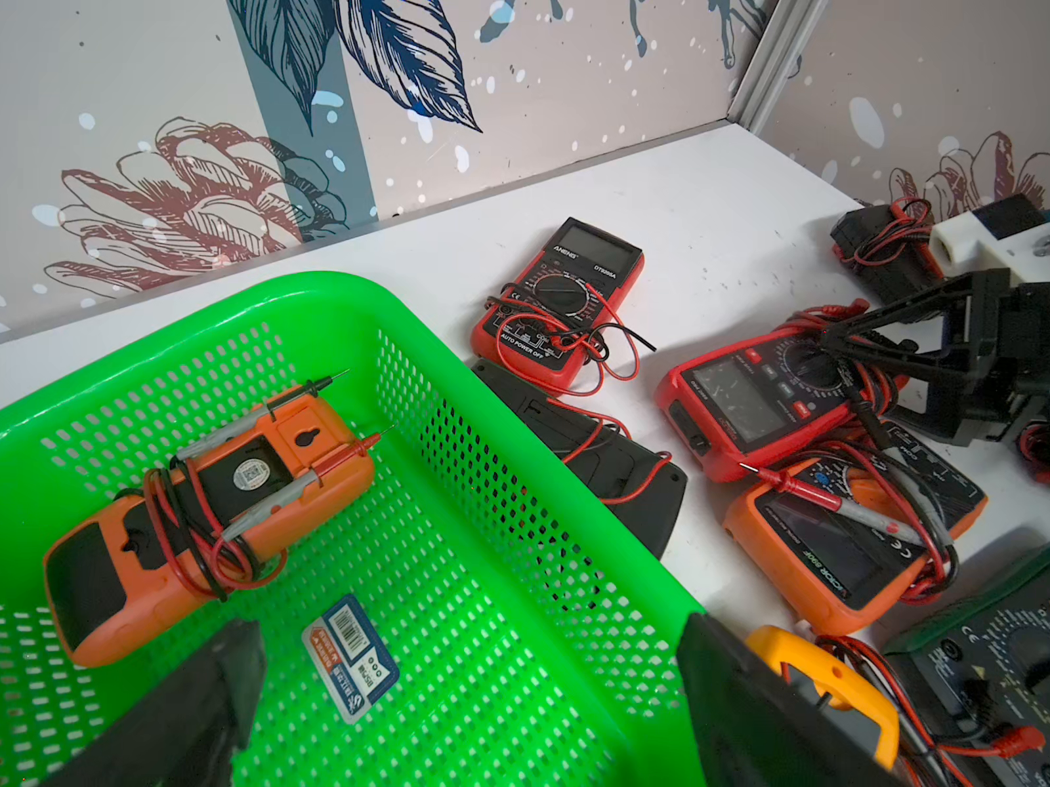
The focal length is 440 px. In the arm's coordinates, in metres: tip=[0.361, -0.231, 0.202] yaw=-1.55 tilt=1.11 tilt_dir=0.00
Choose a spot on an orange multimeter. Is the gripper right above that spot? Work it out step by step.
Orange multimeter: at (119, 594)
Going straight down, the gripper lands at: (457, 697)
Offset right in the image ~ -0.172 m
Offset up in the image ~ 0.038 m
Image right, in the arm's axes = (cos(yaw), sin(yaw)) = (cos(-1.55), sin(-1.55)) = (0.021, -1.000)
Image up, in the arm's axes = (-sin(yaw), cos(yaw)) = (1.000, 0.021)
Move = offset right * image right + offset up * image up = -0.172 * (0.021, -1.000) + 0.038 * (1.000, 0.021) = (0.034, 0.173) m
Target = tip + move = (0.361, -0.231) + (0.034, 0.173) = (0.395, -0.058) m
Length of the move = sqrt(0.034**2 + 0.173**2) = 0.176 m
Lined up (within 0.02 m)? 0.176 >= 0.02, so no
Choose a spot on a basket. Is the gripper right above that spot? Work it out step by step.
Basket: at (525, 610)
Going straight down, the gripper lands at: (457, 697)
Offset right in the image ~ 0.041 m
Offset up in the image ~ 0.041 m
Image right, in the arm's axes = (cos(yaw), sin(yaw)) = (cos(-1.55), sin(-1.55)) = (0.021, -1.000)
Image up, in the arm's axes = (-sin(yaw), cos(yaw)) = (1.000, 0.021)
Move = offset right * image right + offset up * image up = 0.041 * (0.021, -1.000) + 0.041 * (1.000, 0.021) = (0.042, -0.040) m
Target = tip + move = (0.361, -0.231) + (0.042, -0.040) = (0.403, -0.271) m
Length of the move = sqrt(0.042**2 + (-0.040)**2) = 0.058 m
Lined up (within 0.02 m)? 0.058 >= 0.02, so no
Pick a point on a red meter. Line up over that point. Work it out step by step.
Red meter: at (753, 400)
Going straight down, the gripper lands at: (457, 697)
Offset right in the image ~ 0.202 m
Offset up in the image ~ 0.160 m
Image right, in the arm's axes = (cos(yaw), sin(yaw)) = (cos(-1.55), sin(-1.55)) = (0.021, -1.000)
Image up, in the arm's axes = (-sin(yaw), cos(yaw)) = (1.000, 0.021)
Move = offset right * image right + offset up * image up = 0.202 * (0.021, -1.000) + 0.160 * (1.000, 0.021) = (0.164, -0.199) m
Target = tip + move = (0.361, -0.231) + (0.164, -0.199) = (0.525, -0.430) m
Length of the move = sqrt(0.164**2 + (-0.199)**2) = 0.258 m
Lined up before the move (within 0.02 m)? 0.258 >= 0.02, so no
